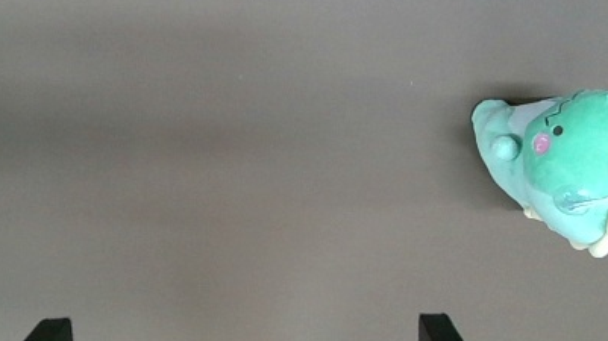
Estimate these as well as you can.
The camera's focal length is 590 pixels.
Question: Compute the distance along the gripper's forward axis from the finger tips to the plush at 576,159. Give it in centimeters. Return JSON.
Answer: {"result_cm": 27.9}

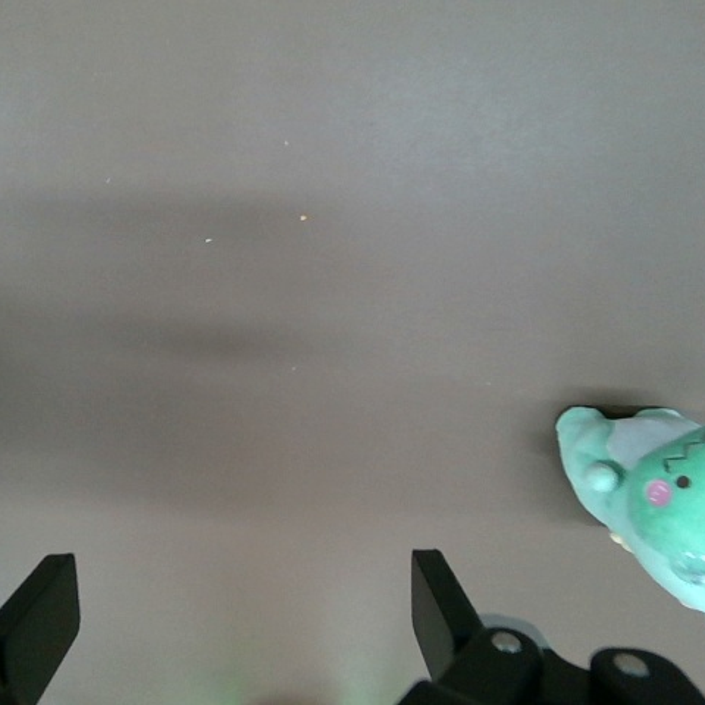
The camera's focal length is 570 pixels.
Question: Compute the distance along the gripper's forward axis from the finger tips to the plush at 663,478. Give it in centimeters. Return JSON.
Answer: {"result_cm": 20.2}

